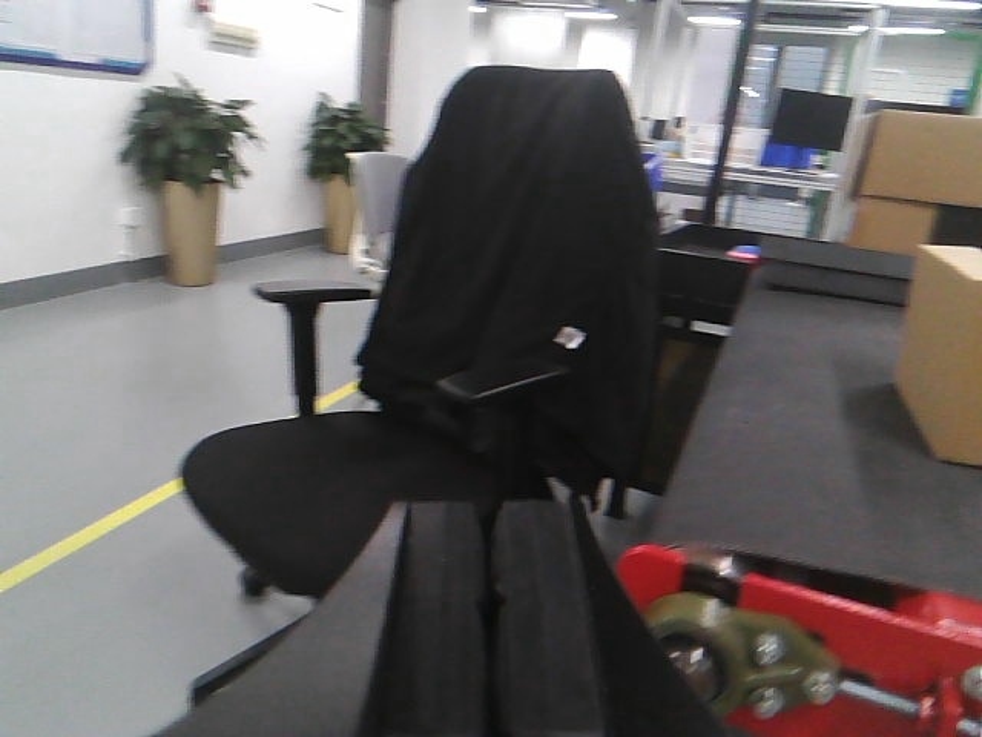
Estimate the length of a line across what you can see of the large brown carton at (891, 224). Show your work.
True size ≈ 7.7 cm
Edges: (888, 251), (895, 200)
Size in pixels = √((895 − 888)² + (251 − 200)²) = 51 px
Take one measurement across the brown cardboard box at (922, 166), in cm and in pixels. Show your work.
True size ≈ 12.2 cm
Edges: (919, 200), (928, 114)
Size in pixels = √((928 − 919)² + (200 − 114)²) = 86 px
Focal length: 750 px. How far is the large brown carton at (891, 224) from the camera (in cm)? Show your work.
Distance from the camera = focal length × true size ÷ size in pixels = 750 × 7.7 ÷ 51 = 113.2 cm
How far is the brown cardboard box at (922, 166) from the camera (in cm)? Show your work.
Distance from the camera = focal length × true size ÷ size in pixels = 750 × 12.2 ÷ 86 = 106.4 cm
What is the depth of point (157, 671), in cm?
137.1
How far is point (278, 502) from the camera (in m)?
1.123
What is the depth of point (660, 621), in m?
0.316
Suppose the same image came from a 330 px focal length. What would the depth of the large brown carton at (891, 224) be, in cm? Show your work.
Distance from the camera = focal length × true size ÷ size in pixels = 330 × 7.7 ÷ 51 = 49.8 cm
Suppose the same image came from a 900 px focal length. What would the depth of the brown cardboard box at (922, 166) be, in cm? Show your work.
Distance from the camera = focal length × true size ÷ size in pixels = 900 × 12.2 ÷ 86 = 127.7 cm
